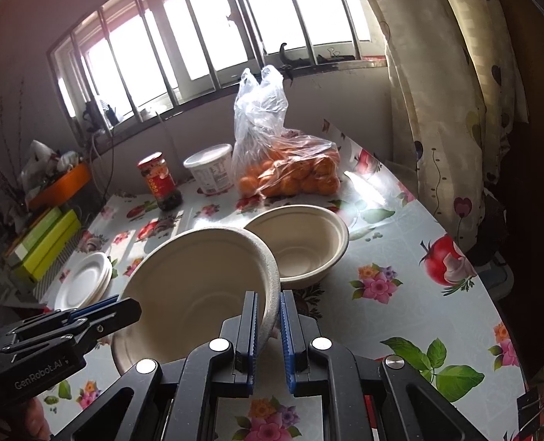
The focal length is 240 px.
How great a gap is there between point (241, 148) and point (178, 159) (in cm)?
35.8

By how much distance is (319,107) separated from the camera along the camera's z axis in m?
0.616

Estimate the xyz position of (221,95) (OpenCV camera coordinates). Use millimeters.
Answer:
(-144, -366, 612)

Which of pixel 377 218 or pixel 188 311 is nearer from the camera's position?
pixel 188 311

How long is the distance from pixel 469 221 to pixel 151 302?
0.549 meters

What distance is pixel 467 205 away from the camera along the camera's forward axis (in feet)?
1.184

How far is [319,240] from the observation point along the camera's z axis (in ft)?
0.966

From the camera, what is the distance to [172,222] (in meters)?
0.486

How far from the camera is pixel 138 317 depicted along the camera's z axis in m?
0.141

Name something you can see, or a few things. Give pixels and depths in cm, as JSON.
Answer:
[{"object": "curtain", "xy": [447, 102], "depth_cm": 31.7}]

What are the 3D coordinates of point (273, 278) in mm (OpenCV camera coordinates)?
(1, 32, 130)

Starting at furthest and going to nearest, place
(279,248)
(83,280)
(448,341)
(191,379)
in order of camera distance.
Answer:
(83,280) → (279,248) → (448,341) → (191,379)

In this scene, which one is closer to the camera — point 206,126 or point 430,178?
point 430,178

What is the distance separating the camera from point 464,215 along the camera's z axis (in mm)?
371

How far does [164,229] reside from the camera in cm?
47.0

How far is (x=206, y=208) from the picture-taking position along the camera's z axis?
19.42 inches

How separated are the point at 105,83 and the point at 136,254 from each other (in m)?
0.684

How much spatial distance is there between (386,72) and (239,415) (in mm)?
814
